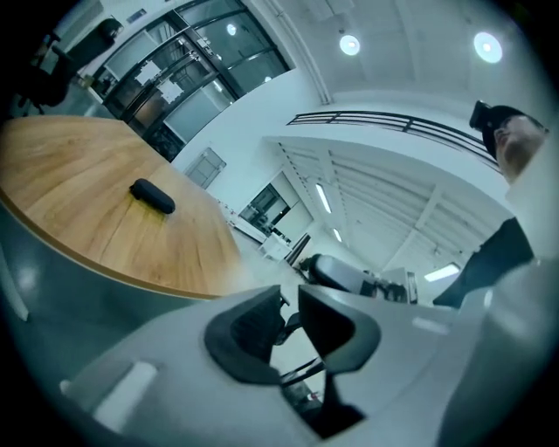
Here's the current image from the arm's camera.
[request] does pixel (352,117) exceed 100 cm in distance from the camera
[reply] Yes
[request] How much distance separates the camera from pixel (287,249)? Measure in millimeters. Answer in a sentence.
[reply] Pixel (287,249) appears at a camera distance of 4501 mm.
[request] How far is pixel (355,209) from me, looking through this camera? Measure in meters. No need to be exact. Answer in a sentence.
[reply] The range from the camera to pixel (355,209) is 2.92 m.
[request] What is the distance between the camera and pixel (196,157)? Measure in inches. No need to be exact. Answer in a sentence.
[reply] The depth of pixel (196,157) is 98 in.
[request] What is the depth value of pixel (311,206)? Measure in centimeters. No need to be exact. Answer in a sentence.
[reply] Along the camera's viewing axis, pixel (311,206) is 519 cm out.
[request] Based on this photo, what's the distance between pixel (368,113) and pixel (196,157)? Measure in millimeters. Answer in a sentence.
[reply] Going straight from pixel (368,113) to pixel (196,157) covers 3645 mm.
